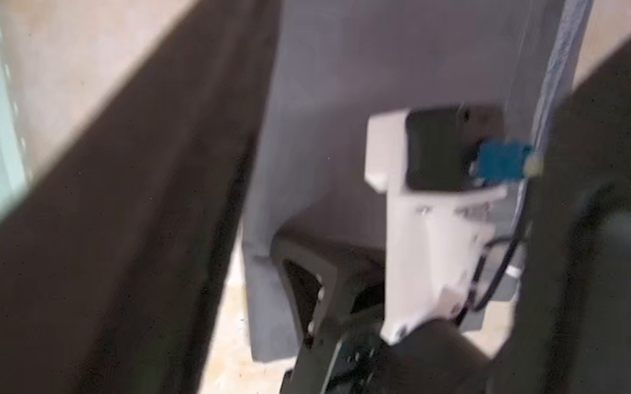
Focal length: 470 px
<question>Tell me the distance from the viewpoint to point (223, 374). (Unit: centimetres) Return JSON.</question>
<answer>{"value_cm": 32.5}</answer>
<question>How far do you reckon point (617, 56) is from point (345, 1)? (Unit: centimetres) Return JSON.</question>
<answer>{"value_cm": 18.7}</answer>
<question>I need to know if point (38, 96) is closer than 10 cm to the camera. Return JSON.</question>
<answer>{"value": false}</answer>
<question>Which lies at a shorter distance from the camera: point (42, 88) or point (244, 11)? Return JSON.</question>
<answer>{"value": "point (244, 11)"}</answer>
<question>Work out how far point (110, 45) is from the camera's viewpoint. (Unit: centimetres) Return JSON.</question>
<answer>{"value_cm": 22.4}</answer>
<question>How far off is point (223, 374) from point (42, 88)? (Unit: centimetres) Return JSON.</question>
<answer>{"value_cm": 21.4}</answer>
